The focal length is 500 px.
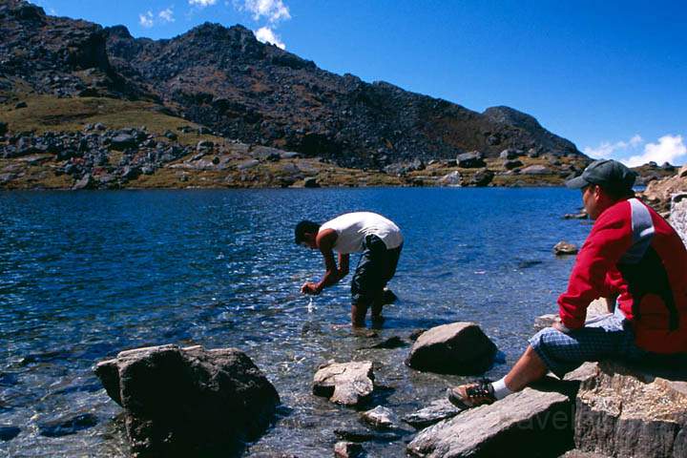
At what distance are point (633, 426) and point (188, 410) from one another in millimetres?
6737

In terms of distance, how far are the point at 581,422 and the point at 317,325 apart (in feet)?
33.4

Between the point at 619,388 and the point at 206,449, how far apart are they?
6.39 m

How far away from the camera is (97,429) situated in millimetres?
9250

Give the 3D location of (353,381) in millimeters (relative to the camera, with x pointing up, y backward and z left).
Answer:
(-3218, -10531, -212)

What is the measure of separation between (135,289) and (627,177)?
21.0 m

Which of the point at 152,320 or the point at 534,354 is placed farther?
the point at 152,320

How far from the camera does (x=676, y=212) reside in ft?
46.7

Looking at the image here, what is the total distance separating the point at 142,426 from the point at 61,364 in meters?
6.02

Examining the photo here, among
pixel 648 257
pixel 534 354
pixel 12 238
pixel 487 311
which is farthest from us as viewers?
pixel 12 238

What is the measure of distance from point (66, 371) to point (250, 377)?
5.55m

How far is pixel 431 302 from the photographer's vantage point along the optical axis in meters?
19.7

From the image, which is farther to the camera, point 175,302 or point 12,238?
point 12,238

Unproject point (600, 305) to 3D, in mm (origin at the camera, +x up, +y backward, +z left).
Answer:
(-2070, -13422, -6930)

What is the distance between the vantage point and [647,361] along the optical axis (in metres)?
6.66

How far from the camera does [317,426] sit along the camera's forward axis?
9281 mm

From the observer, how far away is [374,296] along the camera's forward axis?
50.1 ft

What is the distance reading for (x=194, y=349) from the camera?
9.67 meters

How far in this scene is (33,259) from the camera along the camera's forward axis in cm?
3105

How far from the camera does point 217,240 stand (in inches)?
1597

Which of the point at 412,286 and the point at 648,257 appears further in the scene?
the point at 412,286

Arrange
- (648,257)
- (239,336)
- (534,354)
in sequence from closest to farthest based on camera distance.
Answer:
(648,257) → (534,354) → (239,336)

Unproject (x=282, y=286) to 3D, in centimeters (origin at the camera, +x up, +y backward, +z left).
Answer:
(-266, -2292, 279)
